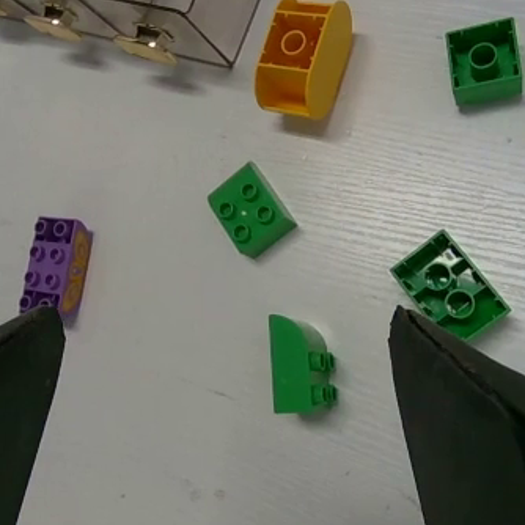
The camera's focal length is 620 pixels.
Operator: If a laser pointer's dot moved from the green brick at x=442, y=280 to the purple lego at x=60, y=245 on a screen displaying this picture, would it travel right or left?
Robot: left
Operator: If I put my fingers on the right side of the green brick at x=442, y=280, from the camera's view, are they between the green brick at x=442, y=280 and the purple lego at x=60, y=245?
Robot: no
